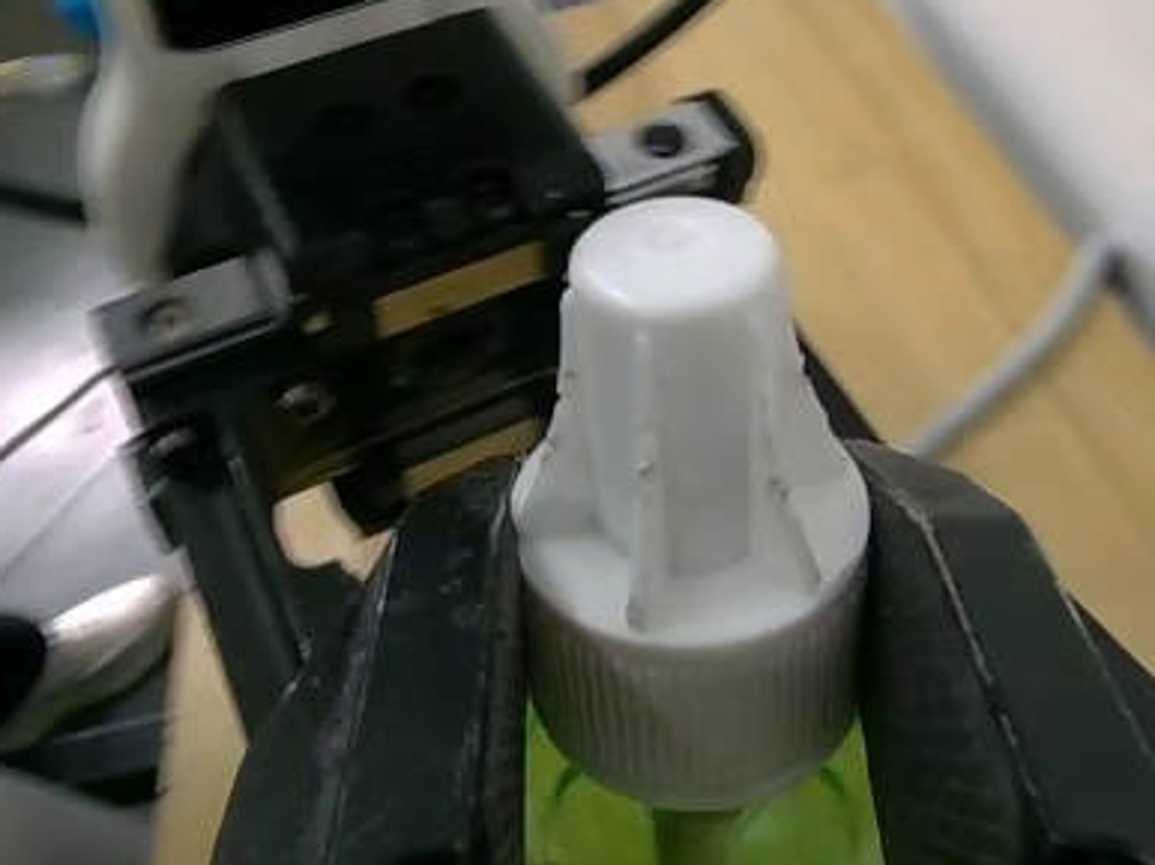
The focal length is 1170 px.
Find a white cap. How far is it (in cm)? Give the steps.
Location: (689, 498)
Edges: (660, 201), (720, 805)
Size in pixels = √((720 − 660)² + (805 − 201)²) = 607 px
Physical size ≈ 4.3 cm
Distance from the camera = focal length × physical size ÷ size in pixels = 1170 × 4.3 ÷ 607 = 8.3 cm
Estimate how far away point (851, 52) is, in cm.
49.0
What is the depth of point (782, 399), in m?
0.08
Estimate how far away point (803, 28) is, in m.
0.51
